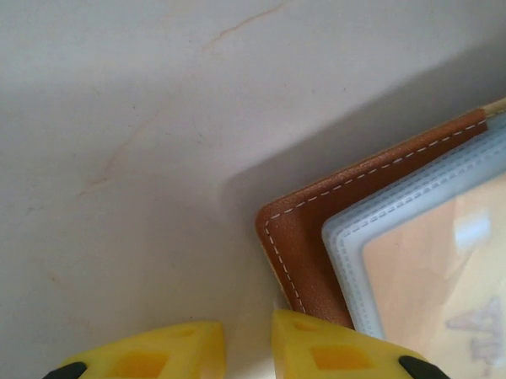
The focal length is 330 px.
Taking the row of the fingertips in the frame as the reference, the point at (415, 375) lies below it.
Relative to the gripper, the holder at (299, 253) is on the right.
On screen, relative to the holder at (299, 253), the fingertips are lower.
